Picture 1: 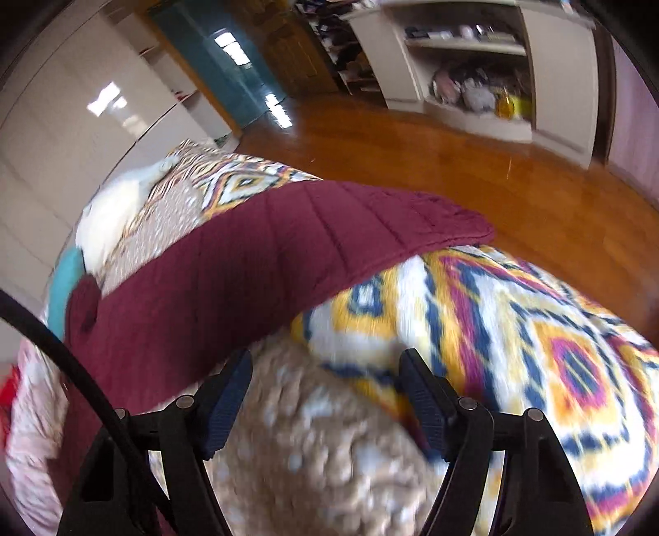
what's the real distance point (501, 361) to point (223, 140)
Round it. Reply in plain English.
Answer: Just about 268 cm.
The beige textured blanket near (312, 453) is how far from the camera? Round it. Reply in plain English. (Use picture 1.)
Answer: Somewhere near 11 cm.
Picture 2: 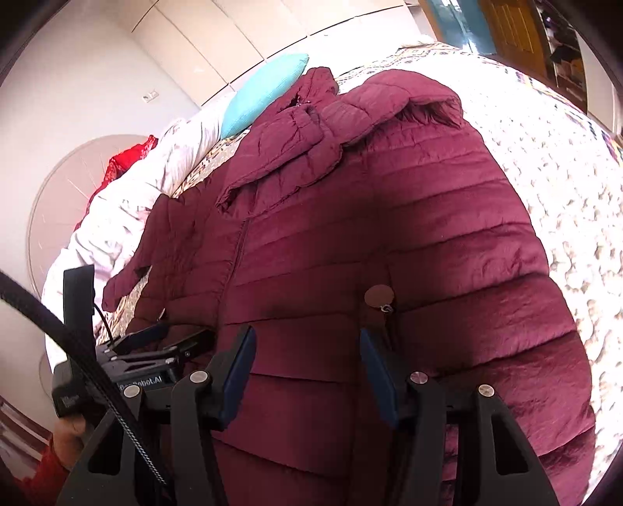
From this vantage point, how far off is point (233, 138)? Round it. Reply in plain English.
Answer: 80 cm from the camera.
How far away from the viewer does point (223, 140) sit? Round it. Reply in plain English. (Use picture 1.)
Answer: Roughly 206 cm.
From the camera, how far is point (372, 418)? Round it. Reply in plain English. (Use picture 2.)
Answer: It's roughly 10 cm from the lens.
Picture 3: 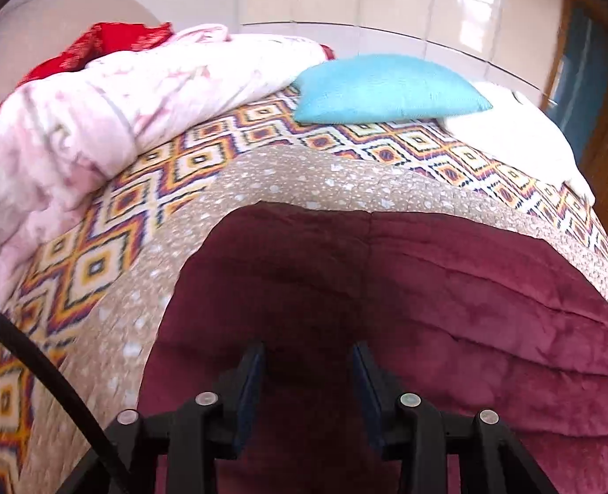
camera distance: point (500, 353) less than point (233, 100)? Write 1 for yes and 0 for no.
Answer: 1
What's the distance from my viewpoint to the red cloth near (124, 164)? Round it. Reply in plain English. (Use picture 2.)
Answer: 106 cm, roughly.
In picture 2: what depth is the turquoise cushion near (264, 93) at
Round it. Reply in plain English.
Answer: It's roughly 67 cm from the lens.
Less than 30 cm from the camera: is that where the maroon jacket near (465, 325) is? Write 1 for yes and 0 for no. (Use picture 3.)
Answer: 1
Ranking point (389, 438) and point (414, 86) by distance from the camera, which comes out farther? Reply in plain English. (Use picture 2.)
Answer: Point (414, 86), I'd say.
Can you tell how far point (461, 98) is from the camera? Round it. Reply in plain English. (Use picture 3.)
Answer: Approximately 48 cm.
